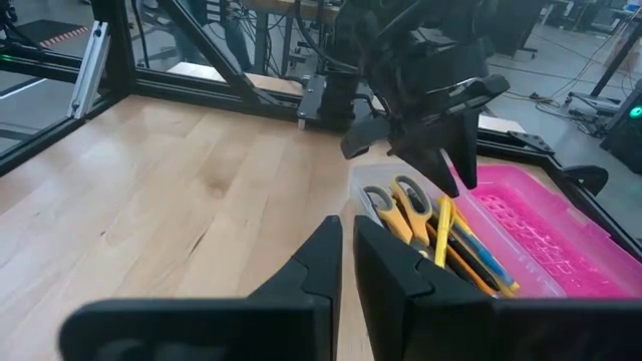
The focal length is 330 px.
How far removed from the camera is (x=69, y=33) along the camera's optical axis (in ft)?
9.395

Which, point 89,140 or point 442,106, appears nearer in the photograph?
point 442,106

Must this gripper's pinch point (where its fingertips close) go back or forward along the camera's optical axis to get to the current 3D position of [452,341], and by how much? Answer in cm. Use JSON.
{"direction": "back", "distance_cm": 6.2}

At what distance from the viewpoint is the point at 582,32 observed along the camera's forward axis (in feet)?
13.881

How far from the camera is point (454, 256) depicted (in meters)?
0.336

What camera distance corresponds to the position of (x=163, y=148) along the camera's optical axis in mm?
428

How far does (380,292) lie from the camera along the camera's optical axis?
78 mm

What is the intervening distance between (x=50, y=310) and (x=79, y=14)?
416.0 cm

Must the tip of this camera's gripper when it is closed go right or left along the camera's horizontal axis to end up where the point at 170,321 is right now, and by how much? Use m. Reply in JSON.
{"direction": "left", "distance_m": 0.026}

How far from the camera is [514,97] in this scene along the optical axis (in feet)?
11.829

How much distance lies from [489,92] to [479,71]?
49 mm

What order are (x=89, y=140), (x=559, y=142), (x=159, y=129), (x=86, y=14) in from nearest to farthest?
1. (x=89, y=140)
2. (x=159, y=129)
3. (x=559, y=142)
4. (x=86, y=14)

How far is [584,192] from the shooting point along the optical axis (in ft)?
1.557

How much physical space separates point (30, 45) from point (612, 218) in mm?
950

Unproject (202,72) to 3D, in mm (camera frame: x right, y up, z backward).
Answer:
(-234, 210, -643)

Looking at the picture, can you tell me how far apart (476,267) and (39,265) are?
1.301 feet

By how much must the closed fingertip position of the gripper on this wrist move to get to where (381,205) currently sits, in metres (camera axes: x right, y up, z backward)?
(0.059, -0.011, -0.257)

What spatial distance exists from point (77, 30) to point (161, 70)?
3.270 meters

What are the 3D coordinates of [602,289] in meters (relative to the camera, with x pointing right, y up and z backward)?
(0.296, -0.116, -0.338)

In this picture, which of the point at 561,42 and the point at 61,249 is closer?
the point at 61,249

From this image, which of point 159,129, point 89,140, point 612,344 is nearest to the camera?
point 612,344

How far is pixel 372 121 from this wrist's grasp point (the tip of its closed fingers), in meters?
0.204

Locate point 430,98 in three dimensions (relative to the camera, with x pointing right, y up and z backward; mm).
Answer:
(104, 75, -303)

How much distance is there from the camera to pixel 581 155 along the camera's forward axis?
2.666 meters

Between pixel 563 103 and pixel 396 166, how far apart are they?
4.057 metres

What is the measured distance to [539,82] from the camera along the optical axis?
12.747 ft

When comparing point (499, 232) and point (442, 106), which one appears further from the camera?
point (499, 232)
